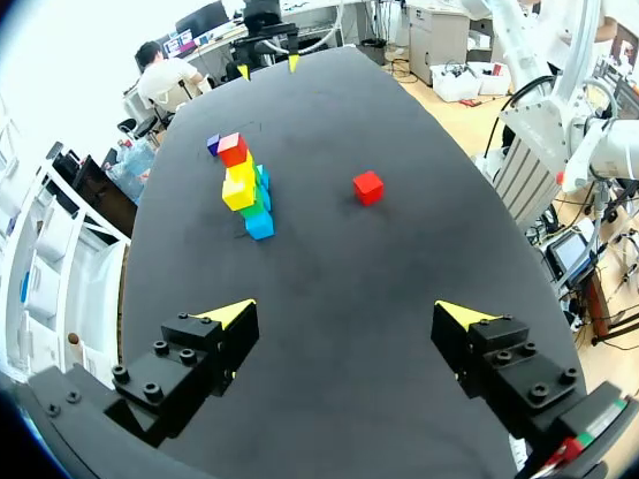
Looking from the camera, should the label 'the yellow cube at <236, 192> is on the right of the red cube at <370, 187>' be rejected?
yes
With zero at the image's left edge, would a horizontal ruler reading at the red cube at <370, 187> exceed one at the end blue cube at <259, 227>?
yes
